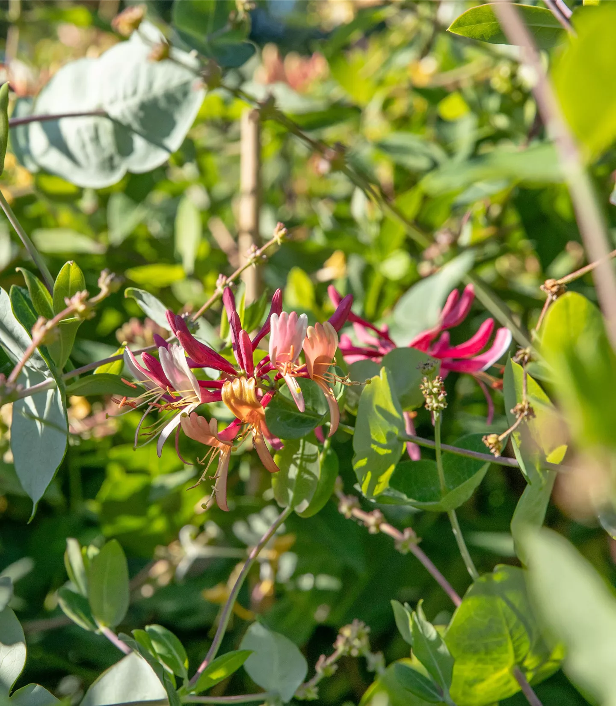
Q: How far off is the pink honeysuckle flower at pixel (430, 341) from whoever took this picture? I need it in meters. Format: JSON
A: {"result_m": 0.329}
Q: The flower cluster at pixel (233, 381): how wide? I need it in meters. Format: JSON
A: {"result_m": 0.066}
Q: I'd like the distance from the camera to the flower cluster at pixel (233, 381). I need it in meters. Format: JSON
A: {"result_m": 0.275}
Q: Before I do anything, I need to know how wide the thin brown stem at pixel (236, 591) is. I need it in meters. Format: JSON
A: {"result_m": 0.002}
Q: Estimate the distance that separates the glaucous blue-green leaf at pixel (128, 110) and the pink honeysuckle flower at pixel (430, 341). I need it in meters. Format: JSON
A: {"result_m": 0.144}
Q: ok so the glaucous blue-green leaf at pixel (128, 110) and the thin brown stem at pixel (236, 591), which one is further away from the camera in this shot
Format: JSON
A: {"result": "glaucous blue-green leaf"}
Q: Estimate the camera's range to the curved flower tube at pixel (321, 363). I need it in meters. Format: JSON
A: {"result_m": 0.274}
